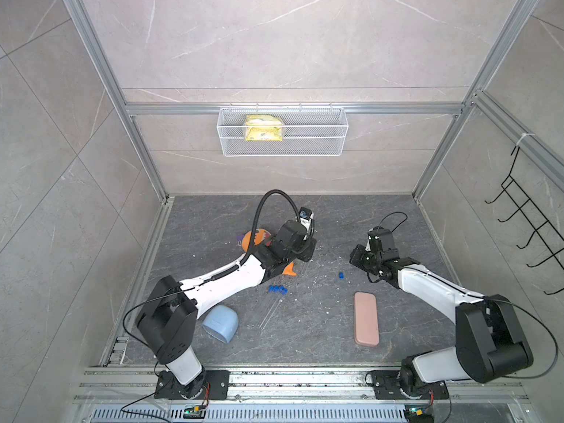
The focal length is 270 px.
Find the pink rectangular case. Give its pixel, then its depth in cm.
(365, 308), 87.1 cm
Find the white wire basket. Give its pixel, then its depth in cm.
(326, 134), 90.3 cm
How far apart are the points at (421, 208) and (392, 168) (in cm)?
26.1
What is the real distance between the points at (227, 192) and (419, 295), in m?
0.93
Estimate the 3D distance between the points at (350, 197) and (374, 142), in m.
0.27
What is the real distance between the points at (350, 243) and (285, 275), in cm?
29.9
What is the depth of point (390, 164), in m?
1.15
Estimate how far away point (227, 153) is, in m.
0.97
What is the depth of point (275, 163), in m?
1.14
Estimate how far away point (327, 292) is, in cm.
93.5
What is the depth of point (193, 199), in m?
1.22
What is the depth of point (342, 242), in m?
1.07
